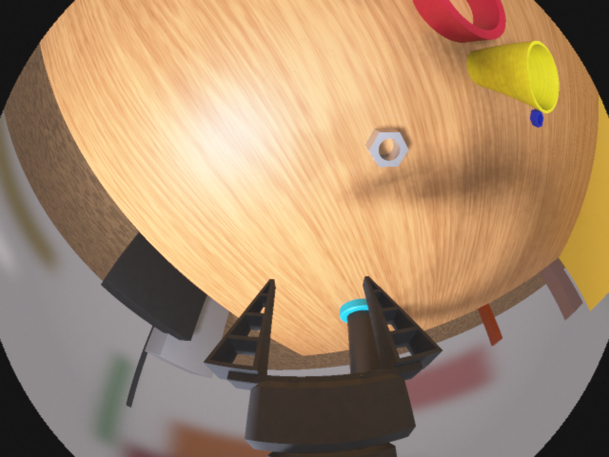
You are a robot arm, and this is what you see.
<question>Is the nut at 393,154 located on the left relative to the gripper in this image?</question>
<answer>No.</answer>
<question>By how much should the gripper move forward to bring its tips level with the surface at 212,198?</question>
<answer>Roughly 12.8 centimeters.</answer>
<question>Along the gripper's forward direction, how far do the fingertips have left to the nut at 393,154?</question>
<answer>Roughly 9.7 centimeters.</answer>
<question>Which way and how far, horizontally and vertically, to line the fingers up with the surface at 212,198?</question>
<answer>13.8 centimeters left and 2.5 centimeters up.</answer>
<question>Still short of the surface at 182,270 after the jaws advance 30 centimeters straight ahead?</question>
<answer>No.</answer>
